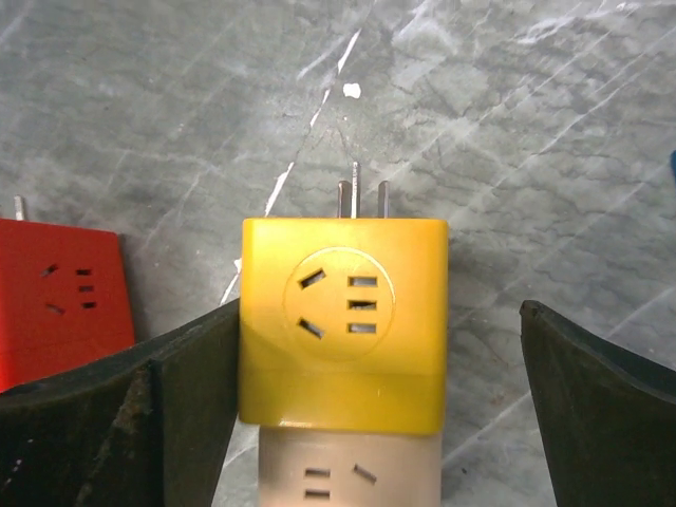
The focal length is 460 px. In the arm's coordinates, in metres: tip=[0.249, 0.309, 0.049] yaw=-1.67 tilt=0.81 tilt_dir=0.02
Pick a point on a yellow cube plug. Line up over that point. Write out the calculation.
Yellow cube plug: at (341, 275)
Spot straight below the gripper: (386, 308)
Offset right in the image ≈ -0.008 m
Offset up in the image ≈ 0.013 m
Image right, in the arm's axes = (cos(yaw), sin(yaw)) = (cos(-1.67), sin(-1.67)) = (-0.099, -0.995)
Image up, in the arm's axes = (-sin(yaw), cos(yaw)) = (0.995, -0.099)
Move = offset right · image right + offset up · image up = -0.008 · (-0.099, -0.995) + 0.013 · (0.995, -0.099) = (0.014, 0.007) m
Goal = tip + move = (0.249, 0.309) + (0.014, 0.007) = (0.263, 0.316) m
Distance to move = √(0.014² + 0.007²) = 0.016 m
Already lined up (within 0.02 m)? 0.016 < 0.02, so yes
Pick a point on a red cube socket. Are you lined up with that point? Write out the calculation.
Red cube socket: at (39, 312)
Spot straight below the gripper: (386, 308)
Offset right in the image ≈ -0.114 m
Offset up in the image ≈ -0.001 m
Image right, in the arm's axes = (cos(yaw), sin(yaw)) = (cos(-1.67), sin(-1.67)) = (-0.099, -0.995)
Image up, in the arm's axes = (-sin(yaw), cos(yaw)) = (0.995, -0.099)
Move = offset right · image right + offset up · image up = -0.114 · (-0.099, -0.995) + (-0.001) · (0.995, -0.099) = (0.010, 0.114) m
Goal = tip + move = (0.249, 0.309) + (0.010, 0.114) = (0.259, 0.423) m
Distance to move = √(0.010² + 0.114²) = 0.114 m
Lined up (within 0.02 m)? 0.114 ≥ 0.02, so no
